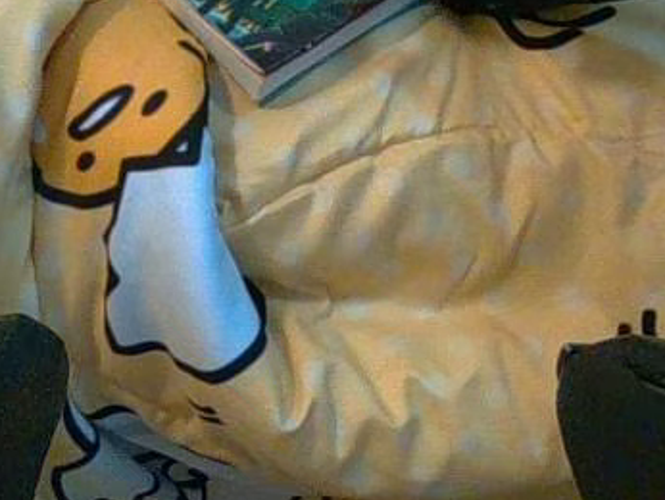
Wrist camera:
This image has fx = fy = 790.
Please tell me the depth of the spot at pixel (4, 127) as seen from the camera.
About 29.0 centimetres
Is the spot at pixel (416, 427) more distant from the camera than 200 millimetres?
Yes
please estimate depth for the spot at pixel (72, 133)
About 31.3 centimetres
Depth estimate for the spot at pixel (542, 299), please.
About 36.1 centimetres
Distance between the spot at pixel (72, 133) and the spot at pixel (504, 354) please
About 20.8 centimetres
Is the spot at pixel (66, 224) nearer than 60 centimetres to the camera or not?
Yes
